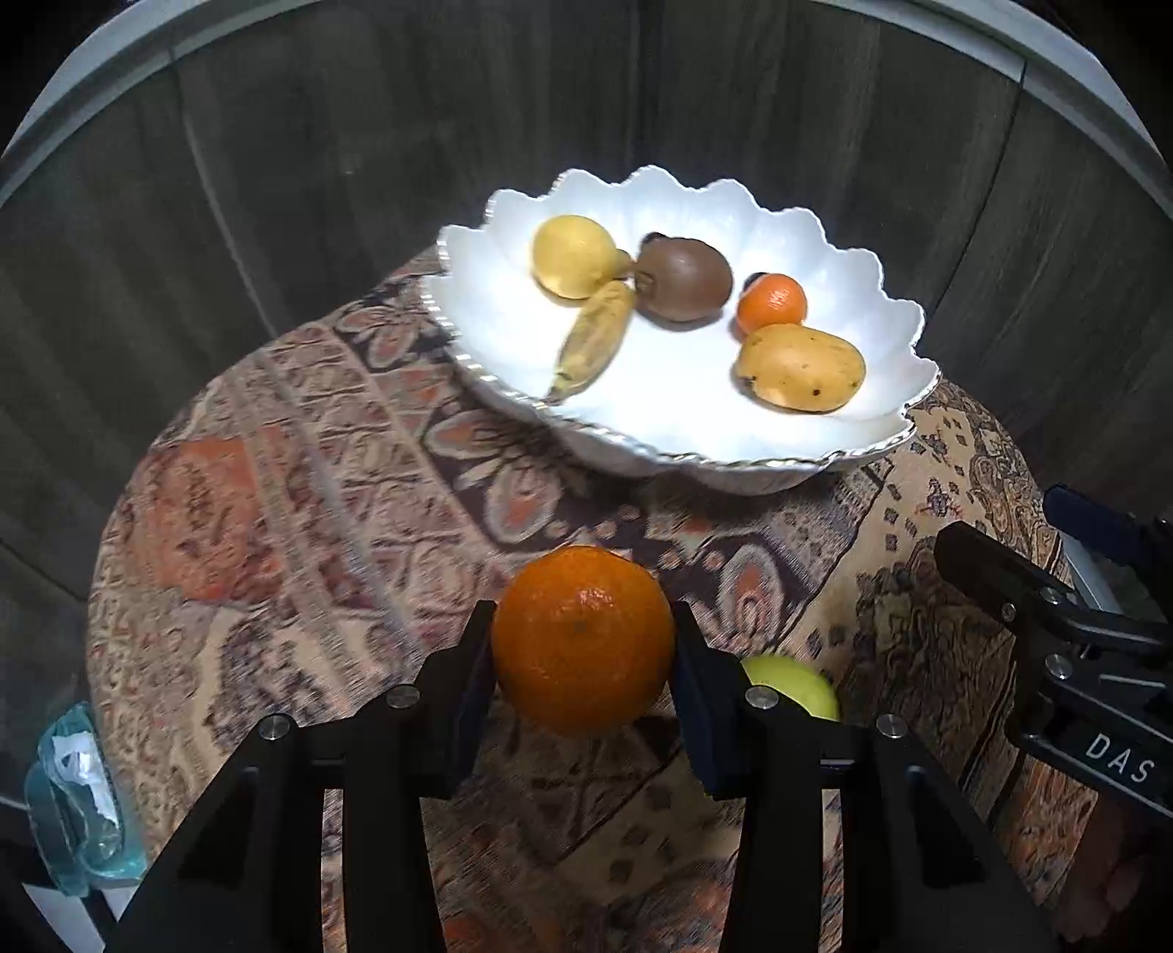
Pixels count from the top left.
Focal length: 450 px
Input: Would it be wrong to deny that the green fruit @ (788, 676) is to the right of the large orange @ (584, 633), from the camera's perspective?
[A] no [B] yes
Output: B
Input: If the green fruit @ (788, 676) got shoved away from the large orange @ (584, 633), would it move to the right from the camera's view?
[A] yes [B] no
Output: A
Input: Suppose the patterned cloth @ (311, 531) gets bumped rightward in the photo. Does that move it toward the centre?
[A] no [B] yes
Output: B
